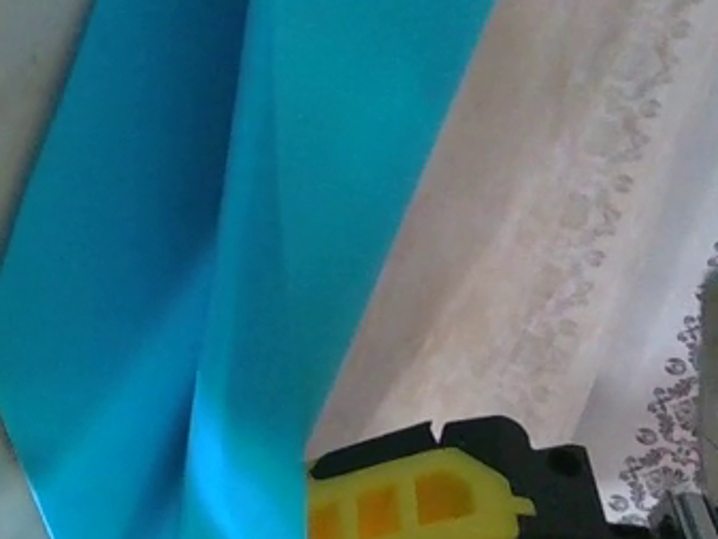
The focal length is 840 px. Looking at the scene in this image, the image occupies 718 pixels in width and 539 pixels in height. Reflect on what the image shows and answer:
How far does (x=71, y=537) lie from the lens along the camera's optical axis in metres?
0.101

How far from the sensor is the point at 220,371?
10.4 cm

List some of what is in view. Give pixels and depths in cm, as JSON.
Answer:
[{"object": "plane", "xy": [265, 216], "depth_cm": 11.1}]

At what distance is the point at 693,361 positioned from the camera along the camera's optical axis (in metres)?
0.648

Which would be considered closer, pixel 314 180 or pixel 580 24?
pixel 314 180

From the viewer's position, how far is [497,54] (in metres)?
0.187

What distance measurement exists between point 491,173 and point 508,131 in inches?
0.44

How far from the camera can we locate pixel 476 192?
208 mm

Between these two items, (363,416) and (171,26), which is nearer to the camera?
(171,26)

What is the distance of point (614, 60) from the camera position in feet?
0.971

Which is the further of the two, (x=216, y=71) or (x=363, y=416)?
(x=363, y=416)

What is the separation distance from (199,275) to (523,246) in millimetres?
181

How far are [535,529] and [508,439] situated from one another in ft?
0.065

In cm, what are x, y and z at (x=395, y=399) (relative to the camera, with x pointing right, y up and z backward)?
(0.9, -3.2, -20.9)

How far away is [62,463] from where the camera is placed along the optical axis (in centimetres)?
9.6

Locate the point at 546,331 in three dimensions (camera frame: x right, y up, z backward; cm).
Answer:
(7.8, -2.6, -36.6)

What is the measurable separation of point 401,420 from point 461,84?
91 millimetres

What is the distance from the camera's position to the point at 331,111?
0.121 m
